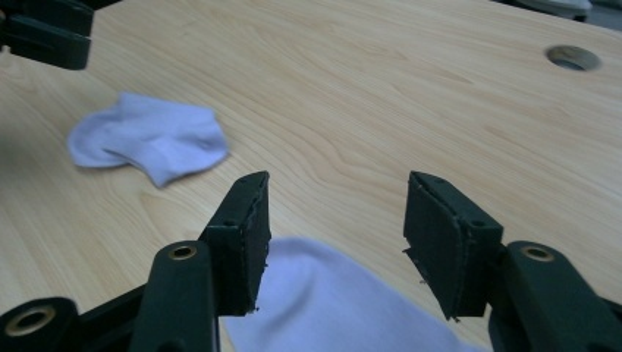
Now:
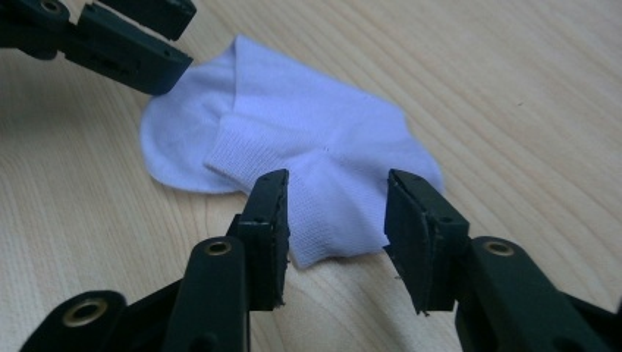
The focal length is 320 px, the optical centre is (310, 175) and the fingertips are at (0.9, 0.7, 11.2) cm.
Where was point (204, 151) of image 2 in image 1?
[101, 143]
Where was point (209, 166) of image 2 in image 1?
[107, 150]
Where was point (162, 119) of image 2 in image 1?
[79, 137]
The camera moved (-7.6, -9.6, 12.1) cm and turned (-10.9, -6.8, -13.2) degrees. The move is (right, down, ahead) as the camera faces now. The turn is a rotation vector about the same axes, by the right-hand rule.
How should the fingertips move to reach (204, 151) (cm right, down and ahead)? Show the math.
Match in image 1: (101, 143)
Lens distortion: small
Without the rotation = (101, 143) rotated by (10.9, 6.8, 13.2) degrees = (162, 42)
Parallax in y = 42 - 151 = -109 px
Pixels from centre = 42 - 175 = -133 px
Depth = (focal length · move down - pixels from centre · move ahead) / parallax = (320 · (-9.6) - (-133) · 12.1) / (-109) = (-3072 - (-1609.3)) / (-109) = -1462.7 / (-109) = 13.4 cm
Right of the camera = (x - centre x) · depth / focal length = (204 - 310) · 13.4 / 320 = -4.4 cm
Down from the camera = (y - centre y) · depth / focal length = (151 - 175) · 13.4 / 320 = -1.0 cm
From the fingertips = (right, down, depth) - fingertips = (-4.4, -1.0, 13.4) - (0.9, 0.7, 11.2) = (-5.3, -1.7, 2.2) cm
Would closing now pinch that exact spot? no
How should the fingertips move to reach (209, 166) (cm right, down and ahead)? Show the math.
Match in image 1: (107, 150)
Lens distortion: small
Without the rotation = (107, 150) rotated by (10.9, 6.8, 13.2) degrees = (166, 50)
Parallax in y = 50 - 166 = -116 px
Pixels from centre = 50 - 175 = -125 px
Depth = (focal length · move down - pixels from centre · move ahead) / parallax = (320 · (-9.6) - (-125) · 12.1) / (-116) = (-3072 - (-1512.5)) / (-116) = -1559.5 / (-116) = 13.4 cm
Right of the camera = (x - centre x) · depth / focal length = (209 - 310) · 13.4 / 320 = -4.2 cm
Down from the camera = (y - centre y) · depth / focal length = (166 - 175) · 13.4 / 320 = -0.4 cm
From the fingertips = (right, down, depth) - fingertips = (-4.2, -0.4, 13.4) - (0.9, 0.7, 11.2) = (-5.1, -1.1, 2.2) cm
Would closing now pinch that exact spot? no
